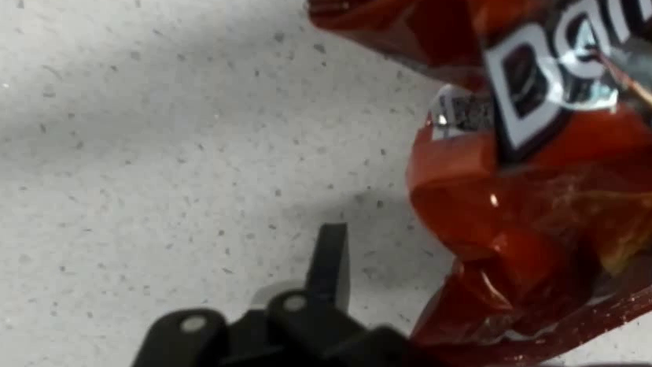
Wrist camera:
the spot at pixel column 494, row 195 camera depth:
12.5 centimetres.
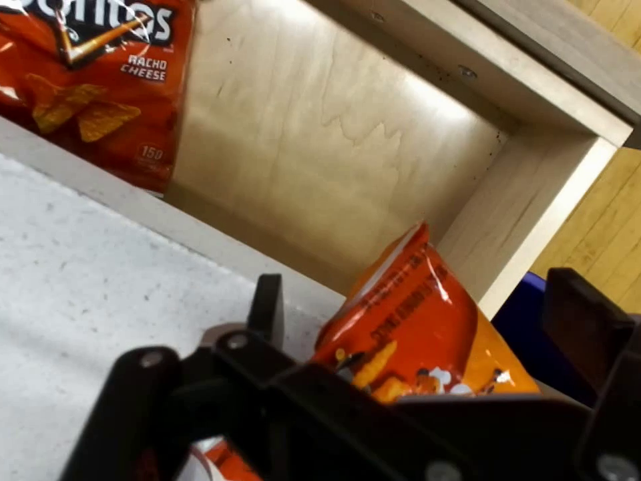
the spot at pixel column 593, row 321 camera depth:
13.0 centimetres.
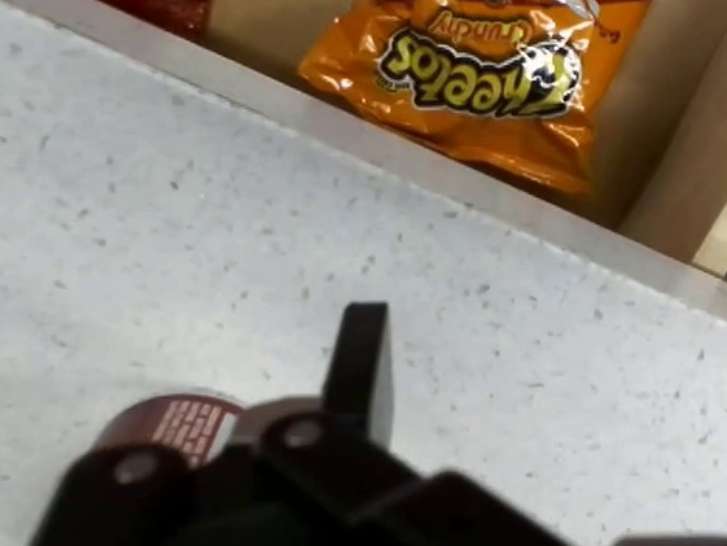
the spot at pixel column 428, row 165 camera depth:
25.2 centimetres.
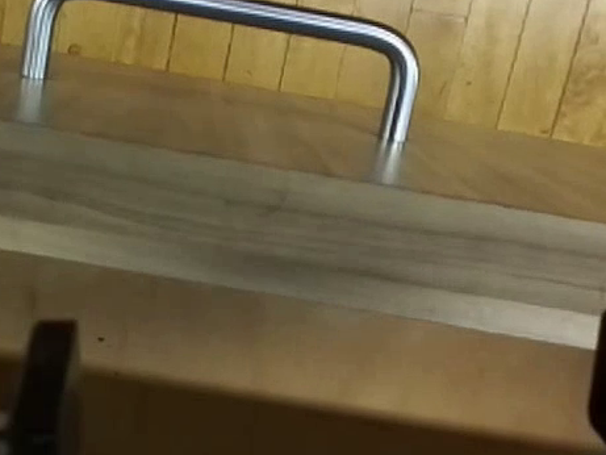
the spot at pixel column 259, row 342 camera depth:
32.1 centimetres.
